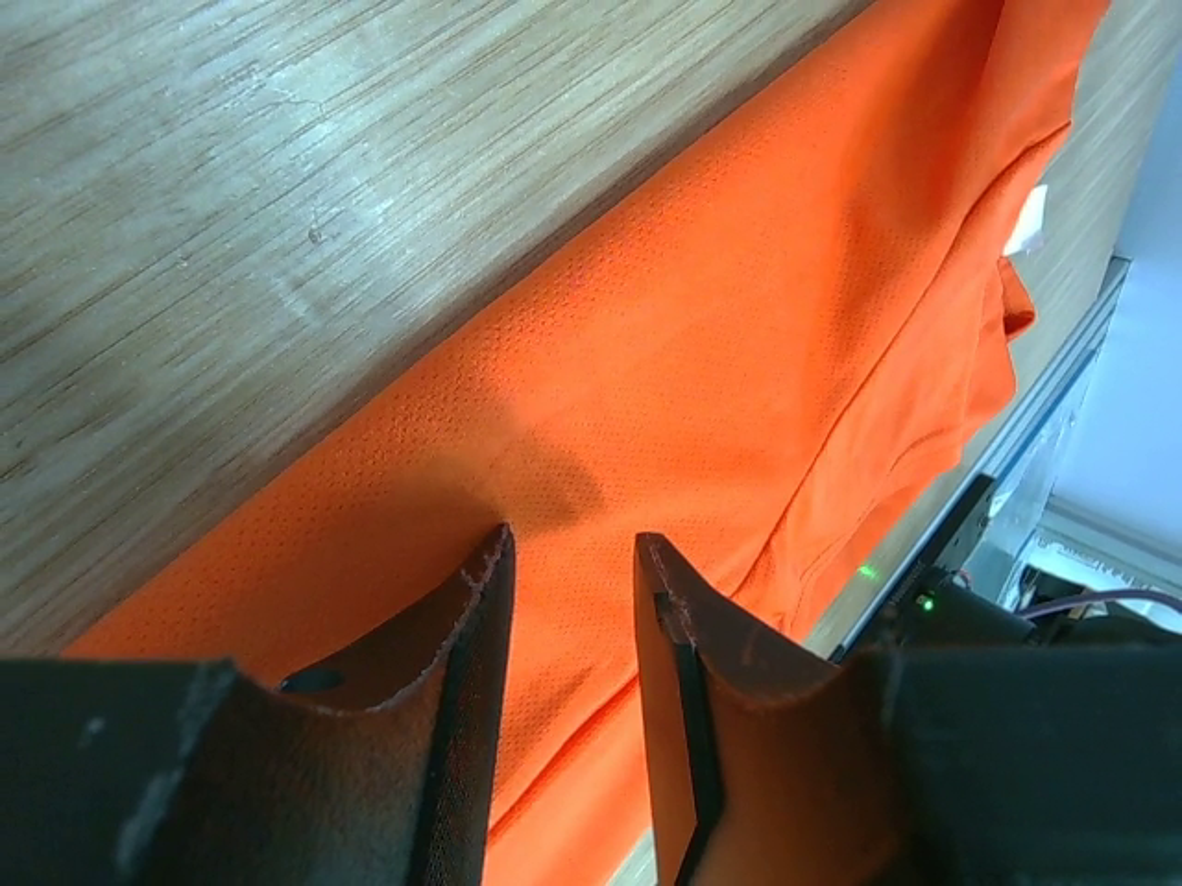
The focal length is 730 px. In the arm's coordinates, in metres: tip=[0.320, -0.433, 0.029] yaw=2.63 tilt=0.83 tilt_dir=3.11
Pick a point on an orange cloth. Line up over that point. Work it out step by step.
Orange cloth: pixel (745, 368)
Where the gripper would land: (554, 521)
Offset right in the image ≈ 0.063 m
Offset up in the image ≈ 0.016 m
Image right, in the arm's axes = (cos(yaw), sin(yaw)) = (cos(2.63), sin(2.63)) = (-0.872, 0.490)
Image up, in the arm's axes = (-sin(yaw), cos(yaw)) = (-0.490, -0.872)
Move = offset right × image right + offset up × image up = 0.063 × (-0.872, 0.490) + 0.016 × (-0.490, -0.872) = (-0.063, 0.017) m
New position = tip + move = (0.320, -0.433) + (-0.063, 0.017) = (0.257, -0.416) m
Length of the move = √((-0.063)² + 0.017²) = 0.065 m
Lined up before moving (within 0.02 m)? 0.065 ≥ 0.02, so no
